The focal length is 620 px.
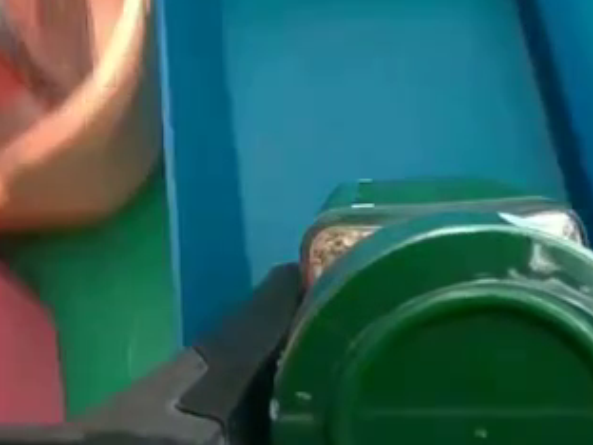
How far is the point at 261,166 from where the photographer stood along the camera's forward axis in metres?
0.21

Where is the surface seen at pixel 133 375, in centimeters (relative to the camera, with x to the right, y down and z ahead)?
(-4.7, 4.5, 19.4)

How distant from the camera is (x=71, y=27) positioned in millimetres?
197

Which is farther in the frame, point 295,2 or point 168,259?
point 295,2

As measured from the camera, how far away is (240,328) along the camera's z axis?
0.08 meters

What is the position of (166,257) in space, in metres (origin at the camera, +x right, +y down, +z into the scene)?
(-0.041, 0.011, 0.207)

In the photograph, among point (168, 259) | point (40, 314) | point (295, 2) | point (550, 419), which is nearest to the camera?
point (550, 419)

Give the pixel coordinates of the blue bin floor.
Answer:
[335,54]

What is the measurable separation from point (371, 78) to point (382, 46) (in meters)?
0.01

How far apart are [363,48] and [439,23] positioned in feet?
0.10

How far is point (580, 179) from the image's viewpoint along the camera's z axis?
19.5 cm

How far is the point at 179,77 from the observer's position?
157mm

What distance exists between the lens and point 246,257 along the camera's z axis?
0.20 metres

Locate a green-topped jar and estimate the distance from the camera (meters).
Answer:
(474, 396), 0.057 meters

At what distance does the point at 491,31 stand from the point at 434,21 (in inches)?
0.87

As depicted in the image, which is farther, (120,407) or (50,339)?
(50,339)

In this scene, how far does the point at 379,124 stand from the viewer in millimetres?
212

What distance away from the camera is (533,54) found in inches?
8.52

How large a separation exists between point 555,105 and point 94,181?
151mm
